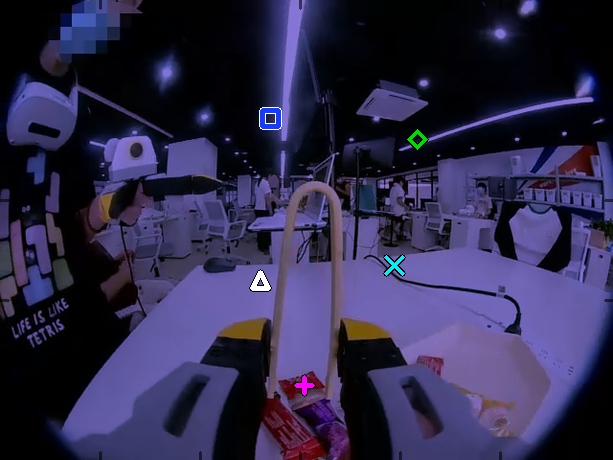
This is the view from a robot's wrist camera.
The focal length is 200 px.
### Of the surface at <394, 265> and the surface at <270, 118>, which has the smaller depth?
Going with the surface at <394, 265>.

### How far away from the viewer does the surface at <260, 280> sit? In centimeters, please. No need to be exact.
Somewhere near 49 centimetres.

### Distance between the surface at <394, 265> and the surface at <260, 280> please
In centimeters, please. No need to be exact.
Best guess: 40 centimetres.

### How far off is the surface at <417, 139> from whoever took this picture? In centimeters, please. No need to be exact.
About 387 centimetres from the camera.

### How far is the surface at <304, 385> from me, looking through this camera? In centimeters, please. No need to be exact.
About 16 centimetres from the camera.

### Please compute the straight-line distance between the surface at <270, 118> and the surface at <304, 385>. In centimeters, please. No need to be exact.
Straight line: 432 centimetres.

